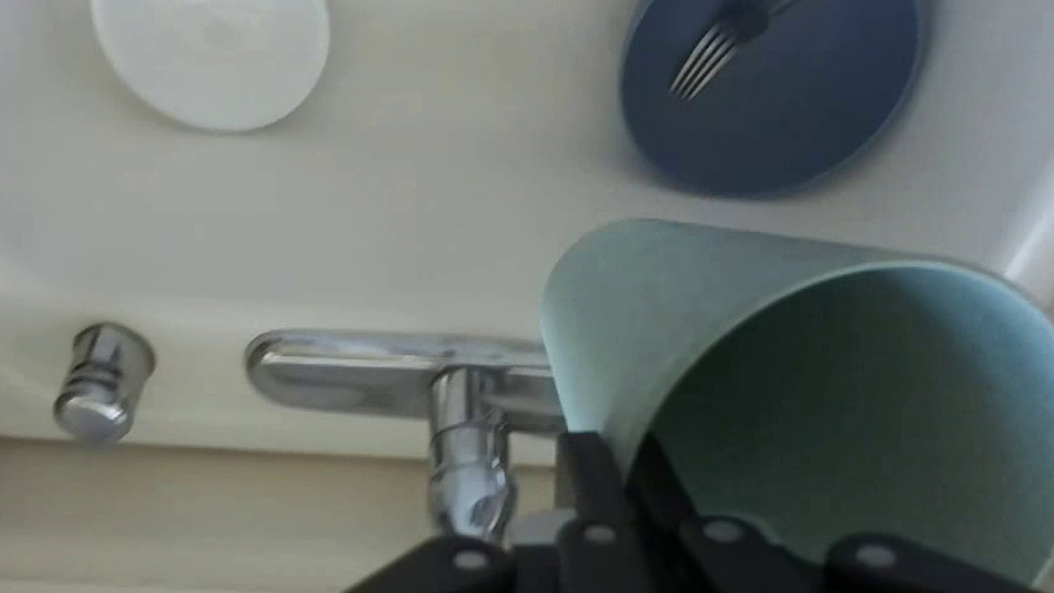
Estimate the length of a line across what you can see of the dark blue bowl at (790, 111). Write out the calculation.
Actual size ~ 19.7 cm
Opposite edges: (621, 64), (918, 64)
Size in the image = 918 - 621 = 297 px
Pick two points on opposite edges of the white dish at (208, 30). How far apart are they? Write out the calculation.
Actual size ~ 14.1 cm
Opposite edges: (95, 30), (330, 30)
Size in the image = 330 - 95 = 235 px
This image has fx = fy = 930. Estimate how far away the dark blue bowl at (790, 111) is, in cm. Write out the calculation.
Distance = focal length * actual size / size in the image = 930 * 19.7 / 297 = 61.7 cm
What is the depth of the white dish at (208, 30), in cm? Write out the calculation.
Distance = focal length * actual size / size in the image = 930 * 14.1 / 235 = 55.8 cm
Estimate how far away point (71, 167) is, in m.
0.615
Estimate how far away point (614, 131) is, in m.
0.653
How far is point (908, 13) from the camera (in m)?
0.583
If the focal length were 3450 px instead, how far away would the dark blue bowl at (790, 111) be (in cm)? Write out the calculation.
Distance = focal length * actual size / size in the image = 3450 * 19.7 / 297 = 228.8 cm
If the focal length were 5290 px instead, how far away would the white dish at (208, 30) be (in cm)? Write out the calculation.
Distance = focal length * actual size / size in the image = 5290 * 14.1 / 235 = 317.4 cm
